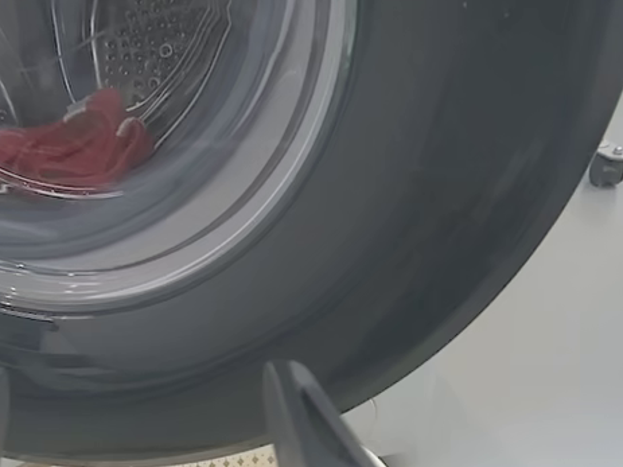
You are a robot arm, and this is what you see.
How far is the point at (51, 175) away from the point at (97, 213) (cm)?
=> 4.4 centimetres or so.
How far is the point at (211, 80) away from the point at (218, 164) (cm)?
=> 5.4 centimetres or so.
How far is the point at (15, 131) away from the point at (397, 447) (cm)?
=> 54.2 centimetres or so.
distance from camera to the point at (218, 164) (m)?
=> I'd estimate 0.432 metres.
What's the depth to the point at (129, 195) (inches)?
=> Depth: 17.4 inches.
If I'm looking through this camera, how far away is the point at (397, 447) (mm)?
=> About 762 millimetres from the camera.
